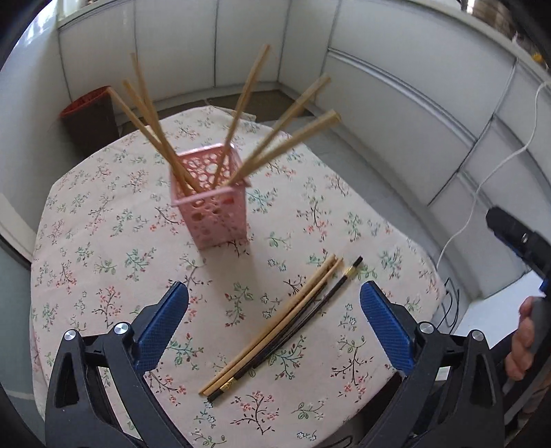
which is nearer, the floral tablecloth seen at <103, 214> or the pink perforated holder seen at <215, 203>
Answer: The pink perforated holder
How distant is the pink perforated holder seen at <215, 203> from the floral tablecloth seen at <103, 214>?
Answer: 233 millimeters
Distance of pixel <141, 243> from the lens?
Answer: 247 millimeters
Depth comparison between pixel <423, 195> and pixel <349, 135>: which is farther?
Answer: Pixel <349, 135>
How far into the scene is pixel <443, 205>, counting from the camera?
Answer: 551 millimeters
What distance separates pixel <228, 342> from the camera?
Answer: 199 millimeters
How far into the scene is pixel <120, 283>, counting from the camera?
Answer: 211 millimeters
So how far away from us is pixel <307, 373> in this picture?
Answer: 188 millimeters
